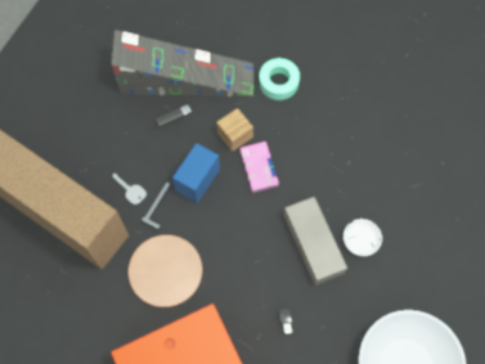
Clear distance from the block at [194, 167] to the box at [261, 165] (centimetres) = 3.6
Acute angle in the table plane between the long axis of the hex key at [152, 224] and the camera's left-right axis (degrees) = 62
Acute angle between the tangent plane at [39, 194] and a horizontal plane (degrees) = 0
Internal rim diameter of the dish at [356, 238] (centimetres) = 4.8
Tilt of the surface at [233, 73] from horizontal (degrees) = 23
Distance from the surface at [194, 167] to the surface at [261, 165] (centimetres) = 10.3
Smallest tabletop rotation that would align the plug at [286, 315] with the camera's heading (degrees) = 10
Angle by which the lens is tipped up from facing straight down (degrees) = 21
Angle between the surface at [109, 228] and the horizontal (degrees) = 89
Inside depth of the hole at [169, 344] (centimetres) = 0.7
